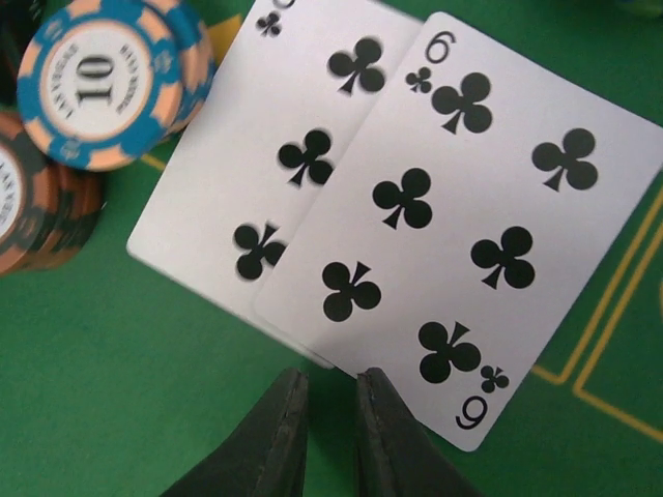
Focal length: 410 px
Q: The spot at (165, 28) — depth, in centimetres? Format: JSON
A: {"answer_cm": 9.0}
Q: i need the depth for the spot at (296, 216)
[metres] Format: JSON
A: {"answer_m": 0.100}
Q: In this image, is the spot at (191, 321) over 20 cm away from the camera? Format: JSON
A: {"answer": false}
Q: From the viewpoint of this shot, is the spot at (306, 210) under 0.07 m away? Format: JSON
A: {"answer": false}
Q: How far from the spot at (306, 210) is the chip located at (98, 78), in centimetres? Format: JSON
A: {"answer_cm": 5.6}
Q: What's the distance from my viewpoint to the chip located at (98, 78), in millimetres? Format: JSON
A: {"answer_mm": 91}
